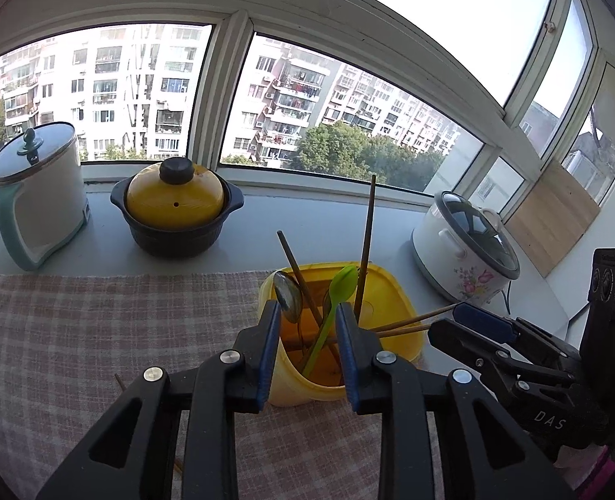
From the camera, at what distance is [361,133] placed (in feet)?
1.828

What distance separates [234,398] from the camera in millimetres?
65

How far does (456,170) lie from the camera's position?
78.1cm

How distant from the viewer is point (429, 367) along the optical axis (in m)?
0.351

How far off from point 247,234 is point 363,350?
0.368m

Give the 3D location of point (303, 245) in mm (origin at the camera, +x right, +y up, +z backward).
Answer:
(-7, 8, -458)

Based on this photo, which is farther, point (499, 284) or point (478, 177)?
point (478, 177)

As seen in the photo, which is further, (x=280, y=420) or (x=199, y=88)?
(x=199, y=88)

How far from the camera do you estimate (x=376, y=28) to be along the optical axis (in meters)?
0.300

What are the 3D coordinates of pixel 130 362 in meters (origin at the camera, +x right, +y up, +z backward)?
(-0.199, -0.129, -0.217)

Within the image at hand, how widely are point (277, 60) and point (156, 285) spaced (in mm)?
419

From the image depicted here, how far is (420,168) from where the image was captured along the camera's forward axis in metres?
0.717

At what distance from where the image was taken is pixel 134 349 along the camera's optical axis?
0.229 m

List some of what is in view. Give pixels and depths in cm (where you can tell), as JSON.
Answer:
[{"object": "yellow container", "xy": [391, 291], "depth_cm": 25.3}, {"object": "green plastic spoon", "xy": [340, 282], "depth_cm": 21.8}, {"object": "teal-and-white kettle", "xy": [36, 206]}, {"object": "metal spoon", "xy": [287, 299]}, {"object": "loose chopstick", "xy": [119, 382], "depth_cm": 19.4}, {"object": "checked cloth", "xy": [78, 322]}]

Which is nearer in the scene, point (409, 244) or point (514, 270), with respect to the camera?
point (514, 270)

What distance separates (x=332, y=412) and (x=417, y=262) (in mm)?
381

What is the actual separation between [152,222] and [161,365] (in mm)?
169

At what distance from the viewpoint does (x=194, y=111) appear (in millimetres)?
374
